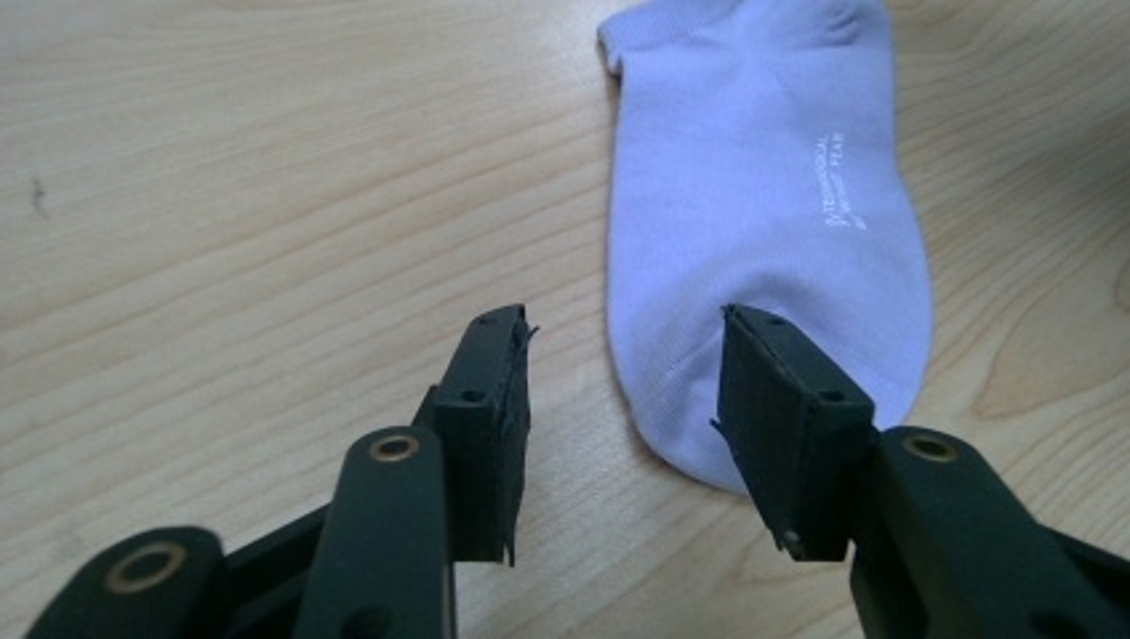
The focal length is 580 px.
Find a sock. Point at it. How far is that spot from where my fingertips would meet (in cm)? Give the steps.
Where the fingertips would meet: pixel (614, 358), depth ≈ 11.4 cm
Sock: pixel (763, 211), depth ≈ 15.5 cm
Ahead = object depth − fingertip depth = 15.5 − 11.4 = 4.1 cm
Right of the fingertips ≈ 4.4 cm
Down from the fingertips ≈ -3.7 cm
Total distance = √(ahead² + right² + down²) = √(4.1² + 4.4² + (-3.7)²) = 7.1 cm
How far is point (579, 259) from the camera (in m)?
0.153
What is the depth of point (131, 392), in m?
0.133
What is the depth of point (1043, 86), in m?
0.190
